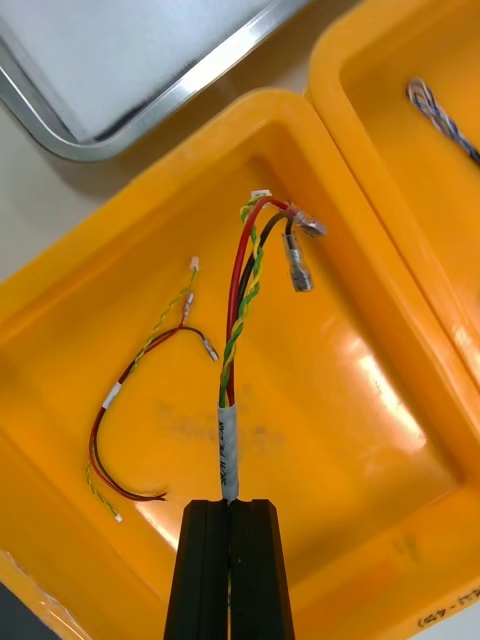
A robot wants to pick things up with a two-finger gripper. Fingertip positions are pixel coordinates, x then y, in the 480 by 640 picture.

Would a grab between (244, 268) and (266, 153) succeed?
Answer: No

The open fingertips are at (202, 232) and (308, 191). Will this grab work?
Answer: Yes

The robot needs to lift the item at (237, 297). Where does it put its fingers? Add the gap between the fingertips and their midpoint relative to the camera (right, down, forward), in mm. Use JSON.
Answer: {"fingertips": [[216, 244], [283, 274]], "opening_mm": 34, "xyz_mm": [9, -28, 183]}

